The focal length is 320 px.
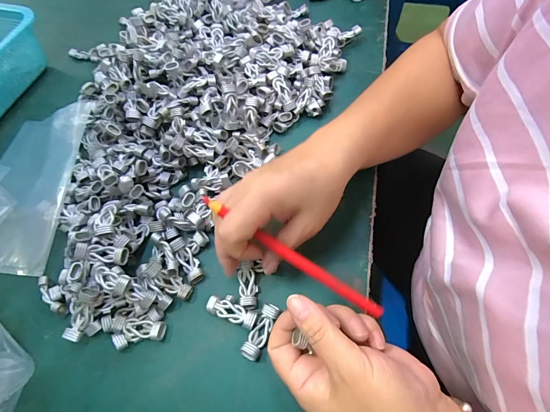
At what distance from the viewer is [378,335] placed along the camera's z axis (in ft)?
0.733

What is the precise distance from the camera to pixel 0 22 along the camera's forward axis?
18.52 inches

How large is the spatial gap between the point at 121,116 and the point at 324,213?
288mm

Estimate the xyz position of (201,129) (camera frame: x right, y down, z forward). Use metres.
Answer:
(-0.079, -0.083, 0.346)

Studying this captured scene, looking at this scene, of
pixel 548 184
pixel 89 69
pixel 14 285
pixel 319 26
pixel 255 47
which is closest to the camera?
pixel 548 184

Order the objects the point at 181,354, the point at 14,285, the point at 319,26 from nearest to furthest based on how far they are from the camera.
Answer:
the point at 181,354, the point at 14,285, the point at 319,26

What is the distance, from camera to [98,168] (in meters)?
0.342

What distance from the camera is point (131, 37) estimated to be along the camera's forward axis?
0.365m

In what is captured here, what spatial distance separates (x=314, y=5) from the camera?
48.0cm

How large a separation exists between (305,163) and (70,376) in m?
0.269

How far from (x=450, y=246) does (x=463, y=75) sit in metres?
0.147

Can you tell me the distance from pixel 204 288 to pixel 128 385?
0.096 meters

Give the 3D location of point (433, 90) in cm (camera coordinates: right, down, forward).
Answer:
(14.4, -10.4, 29.2)

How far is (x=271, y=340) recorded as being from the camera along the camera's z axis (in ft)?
0.743

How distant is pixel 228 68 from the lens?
37.2cm

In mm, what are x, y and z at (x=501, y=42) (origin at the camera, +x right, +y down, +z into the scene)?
(164, -119, 233)

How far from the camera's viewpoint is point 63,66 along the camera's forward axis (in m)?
0.500

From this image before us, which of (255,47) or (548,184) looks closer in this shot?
(548,184)

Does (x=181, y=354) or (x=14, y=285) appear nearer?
(x=181, y=354)

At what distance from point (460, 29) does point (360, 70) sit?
144mm

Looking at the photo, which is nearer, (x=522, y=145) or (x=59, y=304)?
(x=522, y=145)

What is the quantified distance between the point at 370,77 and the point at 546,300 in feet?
0.995

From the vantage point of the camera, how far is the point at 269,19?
0.415m
